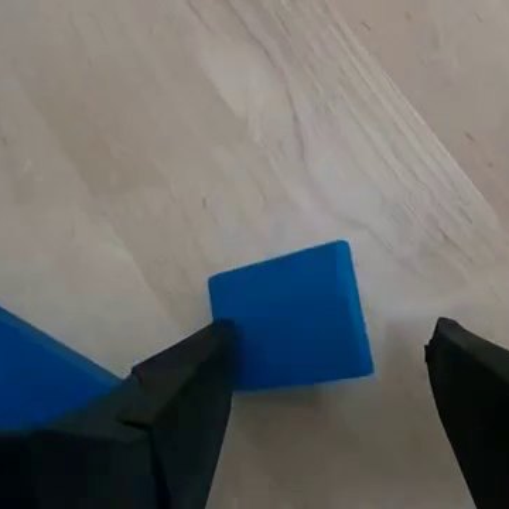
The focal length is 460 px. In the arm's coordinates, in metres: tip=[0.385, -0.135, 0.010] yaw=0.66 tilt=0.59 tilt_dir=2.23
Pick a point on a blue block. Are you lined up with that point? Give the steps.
Blue block: pixel (289, 299)
Spot straight below the gripper: (338, 336)
Offset right in the picture: about -0.012 m
Offset up in the picture: about 0.008 m
Picture right, in the arm's axes = (cos(yaw), sin(yaw)) = (cos(0.66), sin(0.66)) = (0.790, 0.613)
Picture up, in the arm's axes = (-sin(yaw), cos(yaw)) = (-0.613, 0.790)
Move = offset right * picture right + offset up * picture up = -0.012 * (0.790, 0.613) + 0.008 * (-0.613, 0.790) = (-0.014, -0.001) m
Target = tip + move = (0.385, -0.135) + (-0.014, -0.001) = (0.371, -0.136) m
Length of the move = sqrt((-0.014)^2 + (-0.001)^2) = 0.014 m
Lined up (within 0.02 m)? 0.014 < 0.02, so yes
